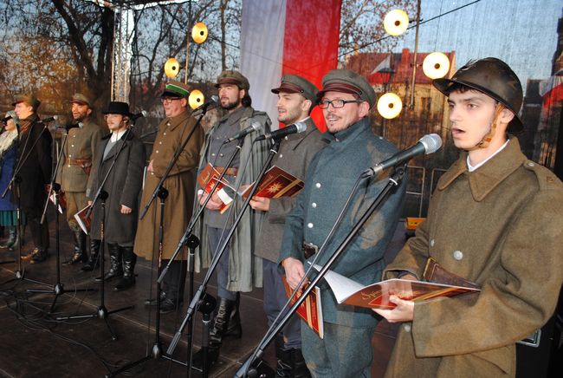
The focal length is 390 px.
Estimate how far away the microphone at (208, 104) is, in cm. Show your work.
Opposite edges: (194, 112), (216, 95)
Real size across the line of sight ~ 17.1 cm
Apparent size = sqrt((216 - 194)**2 + (112 - 95)**2) = 28 px
Depth = focal length * real size / apparent size = 390 * 17.1 / 28 = 238.2 cm
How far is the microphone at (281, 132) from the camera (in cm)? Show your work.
Opposite edges: (255, 141), (306, 124)
Real size across the line of sight ~ 23.1 cm
Apparent size = sqrt((306 - 255)**2 + (141 - 124)**2) = 54 px
Depth = focal length * real size / apparent size = 390 * 23.1 / 54 = 166.8 cm
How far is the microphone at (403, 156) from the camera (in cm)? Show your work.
Opposite edges: (365, 177), (438, 134)
Real size across the line of sight ~ 24.8 cm
Apparent size = sqrt((438 - 365)**2 + (177 - 134)**2) = 85 px
Depth = focal length * real size / apparent size = 390 * 24.8 / 85 = 113.8 cm
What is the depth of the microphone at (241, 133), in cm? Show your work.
Opposite edges: (226, 142), (260, 123)
Real size across the line of sight ~ 19.2 cm
Apparent size = sqrt((260 - 226)**2 + (142 - 123)**2) = 39 px
Depth = focal length * real size / apparent size = 390 * 19.2 / 39 = 192.0 cm
